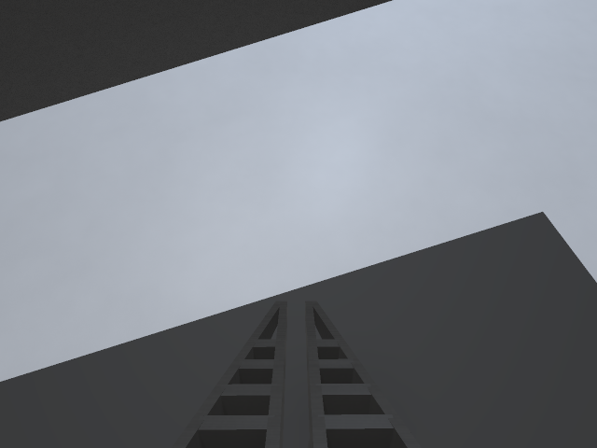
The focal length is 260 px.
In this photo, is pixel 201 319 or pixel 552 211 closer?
pixel 201 319

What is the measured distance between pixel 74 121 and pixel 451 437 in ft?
1.340

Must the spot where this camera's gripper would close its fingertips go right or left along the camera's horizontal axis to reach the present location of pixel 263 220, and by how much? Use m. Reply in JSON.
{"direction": "left", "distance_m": 0.029}

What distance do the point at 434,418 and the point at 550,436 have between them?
0.072 m

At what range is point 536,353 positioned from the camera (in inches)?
7.12

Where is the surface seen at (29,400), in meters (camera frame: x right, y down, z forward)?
(-0.172, 0.113, 0.166)

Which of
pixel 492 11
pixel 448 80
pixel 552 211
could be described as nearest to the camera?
pixel 552 211

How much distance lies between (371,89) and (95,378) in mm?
347

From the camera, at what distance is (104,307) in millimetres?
189

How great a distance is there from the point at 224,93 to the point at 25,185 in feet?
0.653

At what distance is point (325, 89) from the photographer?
28.2 cm

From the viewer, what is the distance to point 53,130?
0.832 ft

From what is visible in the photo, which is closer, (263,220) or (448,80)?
(263,220)

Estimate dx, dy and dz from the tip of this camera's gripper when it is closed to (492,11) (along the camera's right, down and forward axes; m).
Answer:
(0.258, -0.314, 0.245)

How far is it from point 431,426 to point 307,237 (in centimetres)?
14.8

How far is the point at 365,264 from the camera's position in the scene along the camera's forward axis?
20.5 centimetres

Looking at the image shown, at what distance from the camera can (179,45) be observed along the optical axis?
5.373 ft

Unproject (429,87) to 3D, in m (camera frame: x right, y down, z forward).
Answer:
(0.145, -0.151, 0.285)

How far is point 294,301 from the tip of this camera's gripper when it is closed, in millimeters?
97

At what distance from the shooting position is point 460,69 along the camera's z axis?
11.71 inches

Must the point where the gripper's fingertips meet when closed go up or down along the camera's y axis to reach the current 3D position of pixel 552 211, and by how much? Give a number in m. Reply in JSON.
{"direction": "up", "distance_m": 0.043}

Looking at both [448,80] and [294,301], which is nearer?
[294,301]

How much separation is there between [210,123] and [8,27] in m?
2.576

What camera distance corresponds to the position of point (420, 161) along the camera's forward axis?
245 millimetres

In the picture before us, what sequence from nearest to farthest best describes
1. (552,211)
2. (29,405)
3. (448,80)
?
(29,405)
(552,211)
(448,80)

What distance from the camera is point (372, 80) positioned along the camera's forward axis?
0.288m

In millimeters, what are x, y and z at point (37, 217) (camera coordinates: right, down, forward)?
(-219, -6, 217)
